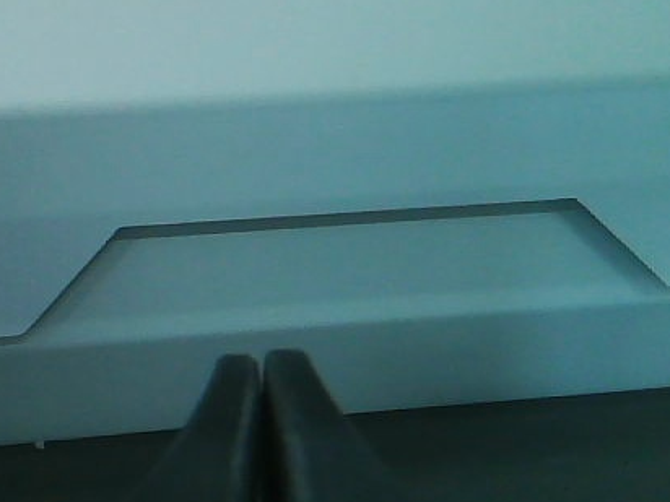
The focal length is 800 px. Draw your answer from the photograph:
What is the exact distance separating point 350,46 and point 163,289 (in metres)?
0.33

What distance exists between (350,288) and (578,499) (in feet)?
1.02

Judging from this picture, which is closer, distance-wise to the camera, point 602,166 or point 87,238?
point 87,238

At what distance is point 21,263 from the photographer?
31.99 inches

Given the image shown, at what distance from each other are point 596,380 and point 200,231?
0.50m

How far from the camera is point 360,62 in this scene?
2.782ft

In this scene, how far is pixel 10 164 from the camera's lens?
79.4cm

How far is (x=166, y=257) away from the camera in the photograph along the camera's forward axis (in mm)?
859

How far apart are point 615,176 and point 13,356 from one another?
27.26 inches

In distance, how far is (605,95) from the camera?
90.3 centimetres

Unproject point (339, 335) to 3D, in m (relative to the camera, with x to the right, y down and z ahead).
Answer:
(0.004, 0.096, 0.913)

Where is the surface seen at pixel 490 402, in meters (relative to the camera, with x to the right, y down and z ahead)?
(0.178, 0.175, 0.961)

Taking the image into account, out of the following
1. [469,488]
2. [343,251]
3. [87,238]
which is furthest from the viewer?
[343,251]

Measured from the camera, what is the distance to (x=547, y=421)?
90.3cm

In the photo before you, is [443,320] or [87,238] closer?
[87,238]

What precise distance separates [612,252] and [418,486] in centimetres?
37.1

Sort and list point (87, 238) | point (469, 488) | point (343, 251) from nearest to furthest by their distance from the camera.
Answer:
point (469, 488) < point (87, 238) < point (343, 251)

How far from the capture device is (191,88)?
2.684 feet

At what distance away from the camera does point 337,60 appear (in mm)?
843

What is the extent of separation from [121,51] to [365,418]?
1.589ft

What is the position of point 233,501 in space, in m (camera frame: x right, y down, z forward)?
(-0.010, 0.024, 0.078)

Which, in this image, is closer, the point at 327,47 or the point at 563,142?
the point at 327,47

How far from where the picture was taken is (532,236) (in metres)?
0.93
